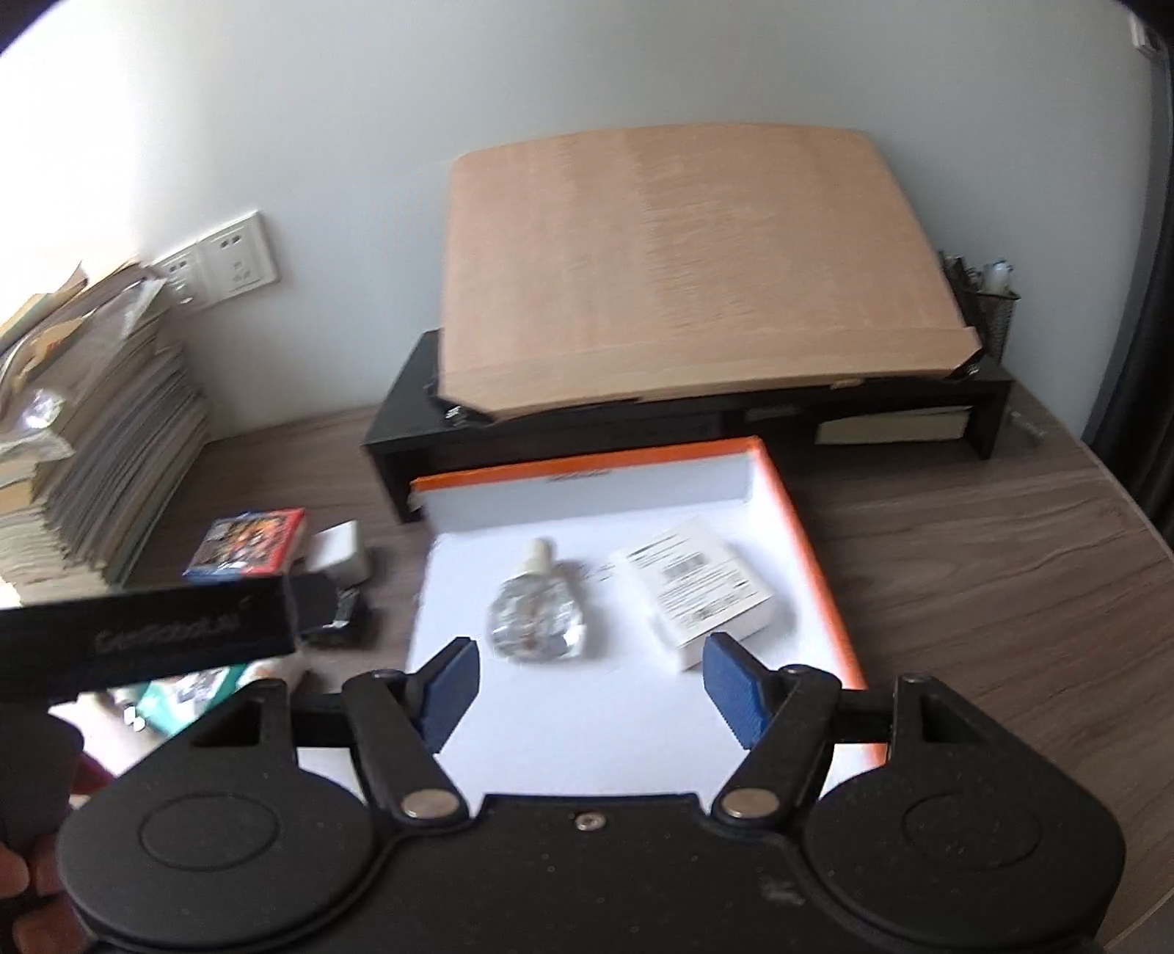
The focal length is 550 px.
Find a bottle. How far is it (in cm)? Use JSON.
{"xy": [536, 614], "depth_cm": 28.9}
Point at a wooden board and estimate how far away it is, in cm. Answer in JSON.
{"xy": [654, 263], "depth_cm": 35.5}
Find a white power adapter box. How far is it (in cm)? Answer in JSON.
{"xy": [695, 591], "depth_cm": 28.1}
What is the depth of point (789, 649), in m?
0.27
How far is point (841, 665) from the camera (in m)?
0.22
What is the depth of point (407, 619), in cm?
32.8
